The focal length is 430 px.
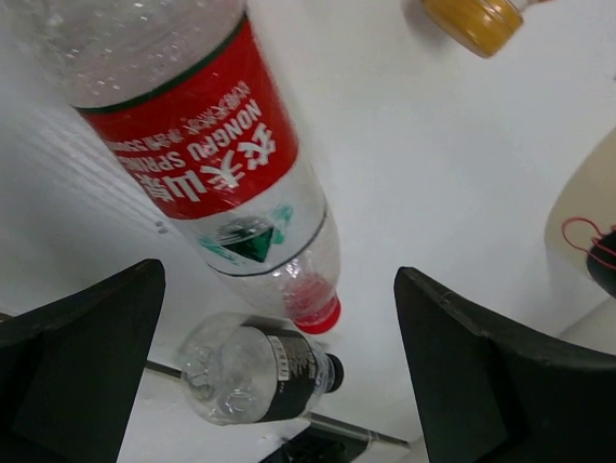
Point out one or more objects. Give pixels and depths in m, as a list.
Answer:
- red-labelled bottle (202, 140): 0.119 m

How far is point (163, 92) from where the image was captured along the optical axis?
0.109 m

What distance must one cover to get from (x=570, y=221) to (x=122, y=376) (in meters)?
0.409

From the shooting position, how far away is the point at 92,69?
4.05 inches

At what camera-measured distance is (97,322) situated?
0.101 meters

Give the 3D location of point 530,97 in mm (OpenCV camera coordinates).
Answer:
(147, -89, 283)

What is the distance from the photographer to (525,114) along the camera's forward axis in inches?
11.48

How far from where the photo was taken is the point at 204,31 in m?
0.110

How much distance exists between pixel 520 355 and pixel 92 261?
0.642 feet

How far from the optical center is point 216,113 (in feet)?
0.384

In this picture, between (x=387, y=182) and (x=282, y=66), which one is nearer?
(x=282, y=66)

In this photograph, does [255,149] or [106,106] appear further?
[255,149]

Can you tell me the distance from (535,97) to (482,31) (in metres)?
0.135

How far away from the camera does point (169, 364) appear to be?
0.944 feet

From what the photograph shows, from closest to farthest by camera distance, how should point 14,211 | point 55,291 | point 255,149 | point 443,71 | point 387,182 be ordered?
point 255,149, point 14,211, point 55,291, point 443,71, point 387,182

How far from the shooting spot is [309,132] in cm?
21.7

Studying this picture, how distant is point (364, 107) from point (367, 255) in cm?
12.3

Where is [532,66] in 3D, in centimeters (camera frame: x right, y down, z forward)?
(13.9, -10.2, 26.4)
